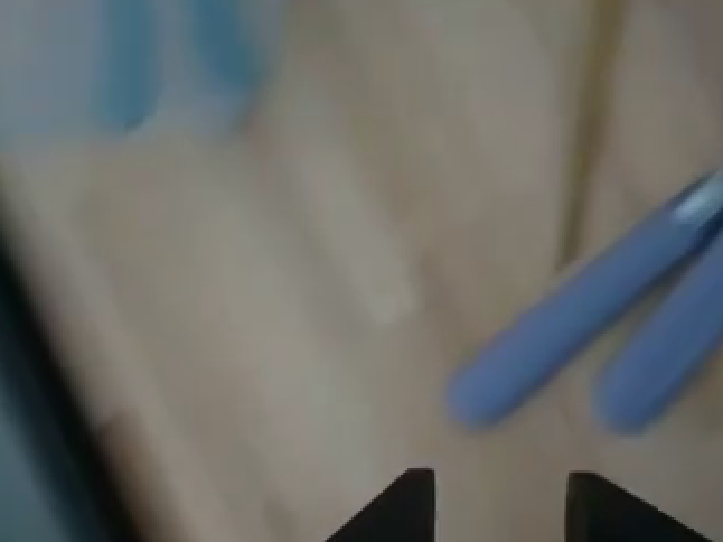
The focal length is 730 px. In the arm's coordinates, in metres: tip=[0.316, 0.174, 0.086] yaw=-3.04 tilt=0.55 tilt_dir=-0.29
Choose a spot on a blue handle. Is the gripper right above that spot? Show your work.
Blue handle: at (679, 339)
Spot straight below the gripper: (662, 411)
Offset right in the picture ~ 0.005 m
Offset up in the picture ~ 0.019 m
Picture right, in the arm's axes = (cos(yaw), sin(yaw)) = (cos(-3.04), sin(-3.04)) = (-0.995, -0.101)
Picture up, in the arm's axes = (-sin(yaw), cos(yaw)) = (0.101, -0.995)
Move = offset right * picture right + offset up * picture up = 0.005 * (-0.995, -0.101) + 0.019 * (0.101, -0.995) = (-0.003, -0.019) m
New position = tip + move = (0.316, 0.174) + (-0.003, -0.019) = (0.313, 0.155) m
Length of the move = sqrt((-0.003)**2 + (-0.019)**2) = 0.019 m
Lined up (within 0.02 m)? 0.019 < 0.02, so yes
